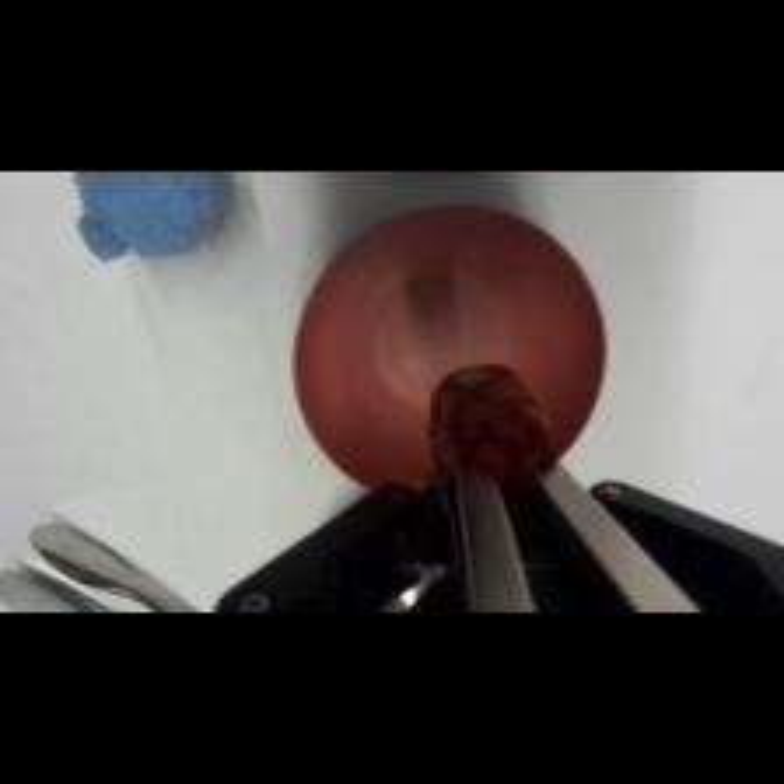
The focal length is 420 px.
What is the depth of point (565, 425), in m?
0.254
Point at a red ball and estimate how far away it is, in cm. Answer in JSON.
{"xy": [491, 421], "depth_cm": 12.0}
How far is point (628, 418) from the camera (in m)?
0.311
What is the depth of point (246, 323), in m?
0.284
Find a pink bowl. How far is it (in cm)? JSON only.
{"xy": [376, 351], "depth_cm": 28.6}
